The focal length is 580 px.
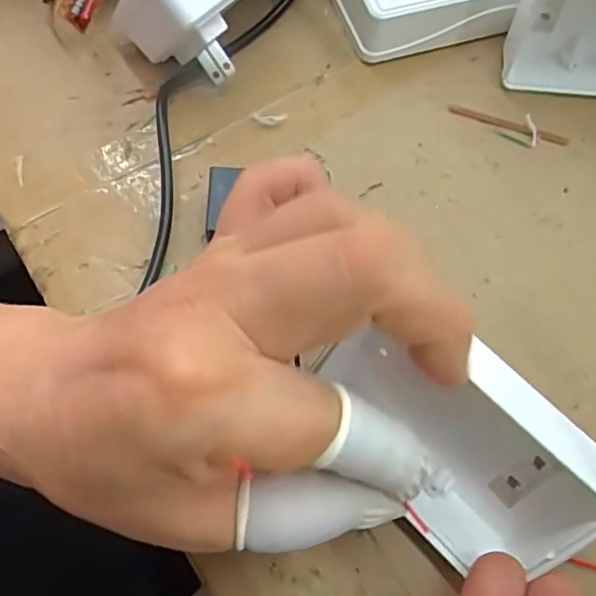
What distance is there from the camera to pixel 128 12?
0.797 feet

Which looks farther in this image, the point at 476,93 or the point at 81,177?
the point at 476,93

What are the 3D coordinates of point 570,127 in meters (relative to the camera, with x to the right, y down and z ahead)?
(0.125, -0.078, 0.268)

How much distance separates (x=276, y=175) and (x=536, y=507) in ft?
0.440

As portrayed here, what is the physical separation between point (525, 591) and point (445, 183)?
160mm

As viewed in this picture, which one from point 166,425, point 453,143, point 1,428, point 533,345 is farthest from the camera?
point 453,143

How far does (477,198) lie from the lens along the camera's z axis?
0.823ft

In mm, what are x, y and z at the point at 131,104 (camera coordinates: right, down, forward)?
(-76, -88, 265)

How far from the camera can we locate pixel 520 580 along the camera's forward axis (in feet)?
0.547

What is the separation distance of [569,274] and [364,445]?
0.146m

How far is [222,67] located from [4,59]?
105 millimetres

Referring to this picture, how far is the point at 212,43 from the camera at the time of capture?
0.845 ft

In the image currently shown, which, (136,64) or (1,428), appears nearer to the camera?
(1,428)

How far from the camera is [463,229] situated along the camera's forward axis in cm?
24.4

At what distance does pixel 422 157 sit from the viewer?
0.260m

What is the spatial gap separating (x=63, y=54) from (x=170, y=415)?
222 mm

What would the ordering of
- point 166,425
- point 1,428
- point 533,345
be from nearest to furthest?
point 166,425 → point 1,428 → point 533,345

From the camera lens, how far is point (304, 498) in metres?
0.150

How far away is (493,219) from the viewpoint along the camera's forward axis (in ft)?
0.810

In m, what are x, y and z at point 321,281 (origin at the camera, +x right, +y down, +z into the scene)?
(0.005, -0.004, 0.129)

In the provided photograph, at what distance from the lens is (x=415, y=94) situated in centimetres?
27.4

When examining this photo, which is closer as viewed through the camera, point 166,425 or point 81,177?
point 166,425

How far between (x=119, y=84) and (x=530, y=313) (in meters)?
0.206
